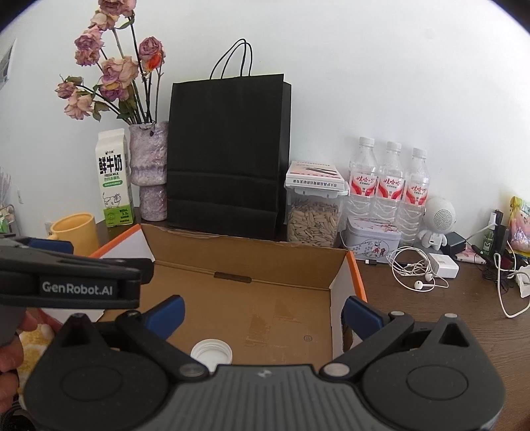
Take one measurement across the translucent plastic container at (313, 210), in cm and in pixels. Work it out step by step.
Real size ≈ 10.1 cm
Edge pixels: (287, 215), (341, 214)
Size in the image = sqrt((341 - 287)^2 + (215 - 214)^2) = 54 px
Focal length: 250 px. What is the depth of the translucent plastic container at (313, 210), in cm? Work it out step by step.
Depth = focal length * real size / size in the image = 250 * 10.1 / 54 = 46.8 cm
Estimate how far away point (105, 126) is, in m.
0.606
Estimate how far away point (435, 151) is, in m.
0.435
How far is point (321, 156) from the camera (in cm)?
51.2
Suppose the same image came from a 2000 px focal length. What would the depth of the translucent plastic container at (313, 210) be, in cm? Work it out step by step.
Depth = focal length * real size / size in the image = 2000 * 10.1 / 54 = 374.1 cm
